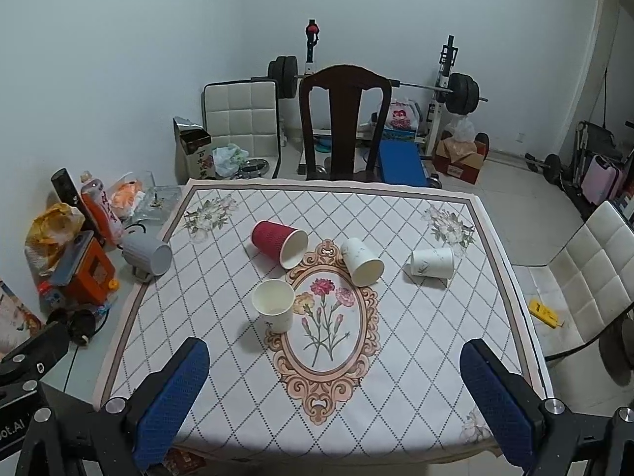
Question: What is the true length of the red cup @ (x=282, y=242), not its size in pixels?
(A) 0.126 m
(B) 0.190 m
Answer: A

Question: What is the distance between the white paper cup @ (x=433, y=262) and the oval floral medallion @ (x=321, y=360), measured point to point?
(A) 0.310 m
(B) 0.144 m
Answer: A

Question: The red cup @ (x=282, y=242) — how wide is it in reality?
(A) 0.154 m
(B) 0.077 m
Answer: B

Question: What distance is the oval floral medallion from the camera at?
(A) 0.268 m
(B) 0.377 m
(C) 0.529 m
Answer: C

Question: distance camera the white paper cup @ (x=433, y=262)
(A) 1.072 m
(B) 0.627 m
(C) 1.831 m
Answer: B

